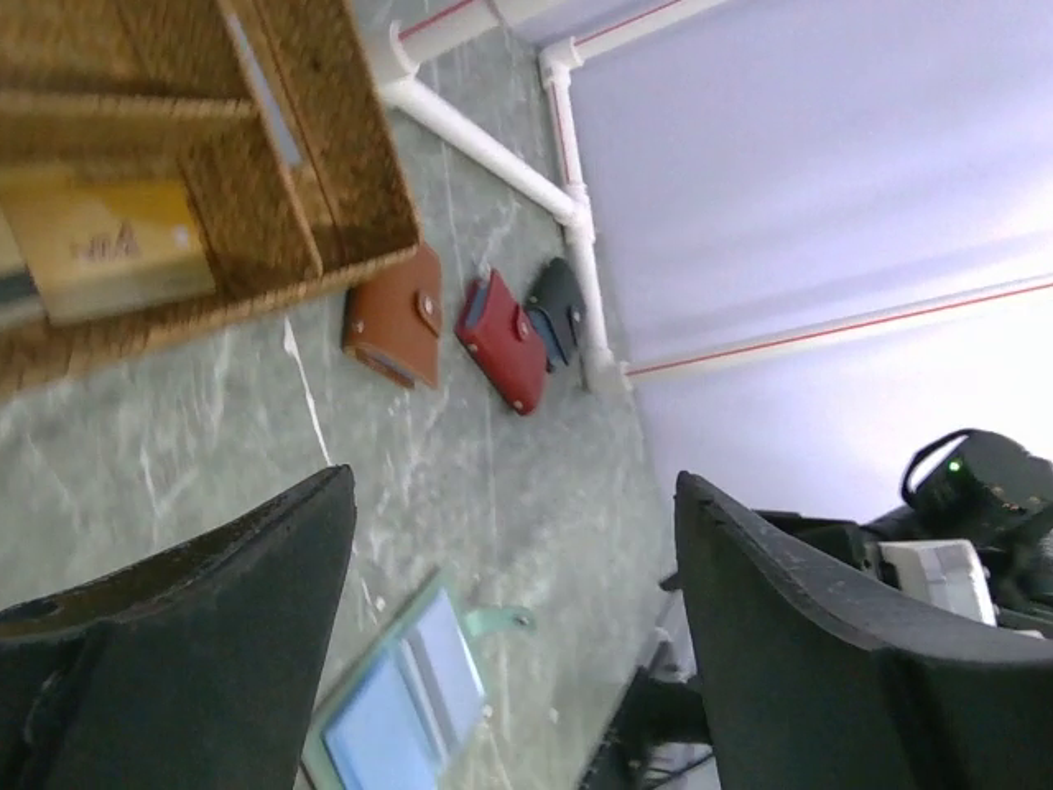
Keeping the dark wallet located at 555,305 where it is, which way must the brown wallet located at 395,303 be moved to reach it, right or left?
right

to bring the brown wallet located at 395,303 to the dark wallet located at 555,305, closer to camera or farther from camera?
farther

